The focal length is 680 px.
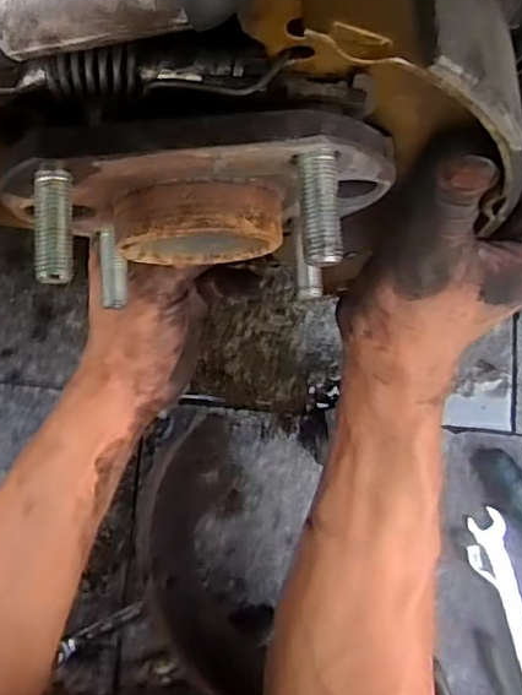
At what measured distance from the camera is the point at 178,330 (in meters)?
0.35

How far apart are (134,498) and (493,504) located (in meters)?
0.28

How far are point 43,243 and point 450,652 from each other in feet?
1.64

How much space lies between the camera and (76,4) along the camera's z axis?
0.15 metres

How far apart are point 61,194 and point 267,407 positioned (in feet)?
1.27

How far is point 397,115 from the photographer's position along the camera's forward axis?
0.733 ft

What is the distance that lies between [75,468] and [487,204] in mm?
235

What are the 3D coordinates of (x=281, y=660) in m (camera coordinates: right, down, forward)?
(0.008, 0.158, 0.374)

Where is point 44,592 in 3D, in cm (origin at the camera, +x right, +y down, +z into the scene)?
(-11.0, 12.1, 34.8)

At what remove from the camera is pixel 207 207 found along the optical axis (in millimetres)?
213

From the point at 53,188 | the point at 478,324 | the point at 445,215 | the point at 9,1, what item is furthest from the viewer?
the point at 478,324

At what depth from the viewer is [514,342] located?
59.0cm

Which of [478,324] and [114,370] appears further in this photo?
[114,370]

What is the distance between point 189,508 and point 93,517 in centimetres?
16.4

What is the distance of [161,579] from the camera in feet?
1.70

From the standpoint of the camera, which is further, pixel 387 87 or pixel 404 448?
pixel 404 448

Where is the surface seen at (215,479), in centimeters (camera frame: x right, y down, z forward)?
(-3.8, 9.8, 53.2)

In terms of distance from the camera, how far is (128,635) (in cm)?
55.0

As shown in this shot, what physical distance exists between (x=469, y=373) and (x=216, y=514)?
0.24m

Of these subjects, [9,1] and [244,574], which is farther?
[244,574]

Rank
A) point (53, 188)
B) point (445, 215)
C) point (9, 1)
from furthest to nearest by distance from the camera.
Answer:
1. point (445, 215)
2. point (53, 188)
3. point (9, 1)

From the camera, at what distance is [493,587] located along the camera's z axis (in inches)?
21.75

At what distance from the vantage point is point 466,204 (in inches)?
9.63
